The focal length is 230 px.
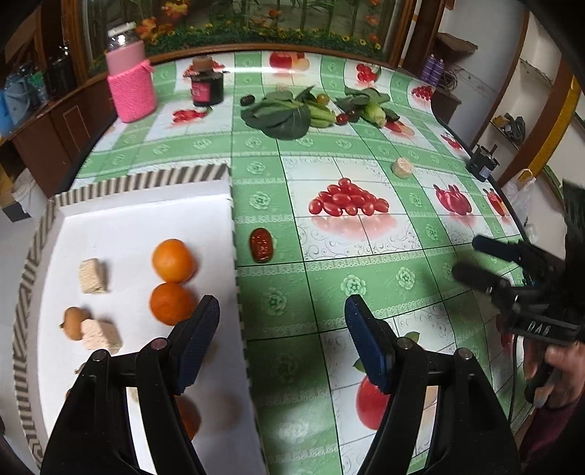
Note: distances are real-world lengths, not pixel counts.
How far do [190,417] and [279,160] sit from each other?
26.6 centimetres

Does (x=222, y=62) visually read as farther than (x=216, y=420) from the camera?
Yes

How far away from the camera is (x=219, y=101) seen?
0.33 m

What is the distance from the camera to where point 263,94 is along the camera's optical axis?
14.54 inches

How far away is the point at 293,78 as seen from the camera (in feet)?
1.34

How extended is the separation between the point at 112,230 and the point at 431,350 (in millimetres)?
323

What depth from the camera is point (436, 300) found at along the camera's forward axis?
178mm

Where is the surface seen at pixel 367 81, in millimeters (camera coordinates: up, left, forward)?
(393, -213, 428)

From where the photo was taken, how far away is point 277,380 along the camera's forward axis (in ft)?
0.44

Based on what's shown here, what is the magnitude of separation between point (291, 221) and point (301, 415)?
0.16m

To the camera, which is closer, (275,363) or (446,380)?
(446,380)

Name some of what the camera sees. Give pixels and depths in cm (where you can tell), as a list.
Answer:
- red date [261,245]: 17.6 cm
- white tray [146,227]: 18.5 cm
- worktop [366,292]

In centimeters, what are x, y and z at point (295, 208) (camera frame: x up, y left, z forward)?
(3.0, -1.3, 21.8)

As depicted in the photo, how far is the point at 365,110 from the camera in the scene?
0.34m

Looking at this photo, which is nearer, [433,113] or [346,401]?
[346,401]

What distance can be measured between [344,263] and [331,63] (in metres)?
0.48

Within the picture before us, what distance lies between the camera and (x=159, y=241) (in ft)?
0.59

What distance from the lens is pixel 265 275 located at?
0.583 ft
